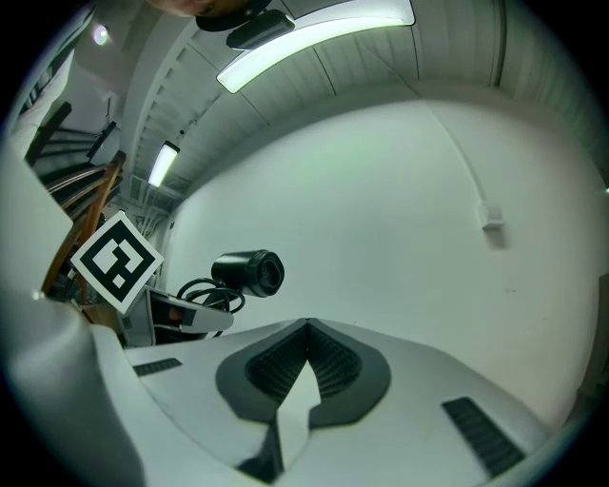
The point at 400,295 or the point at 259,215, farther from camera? point at 259,215
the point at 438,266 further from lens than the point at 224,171 no
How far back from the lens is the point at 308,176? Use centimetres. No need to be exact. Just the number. 78
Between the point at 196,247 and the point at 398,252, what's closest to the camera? point at 398,252
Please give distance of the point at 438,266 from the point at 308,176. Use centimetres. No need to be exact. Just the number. 76
